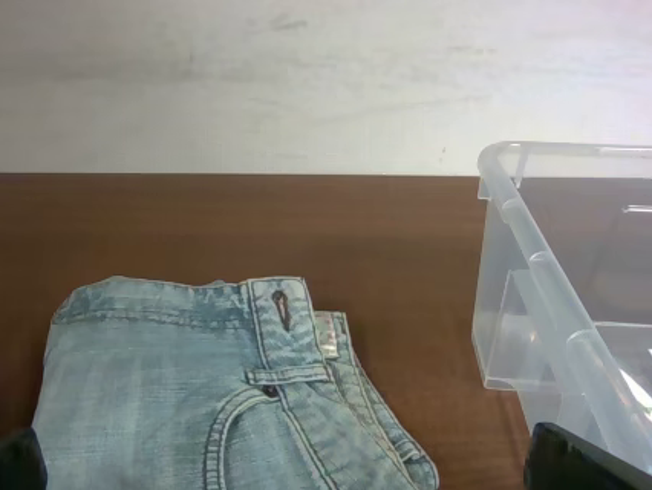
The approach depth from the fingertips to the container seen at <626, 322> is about 24 cm.
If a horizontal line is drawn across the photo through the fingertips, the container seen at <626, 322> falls above it.
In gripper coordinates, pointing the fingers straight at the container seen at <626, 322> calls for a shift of 25 cm to the right and 12 cm down.
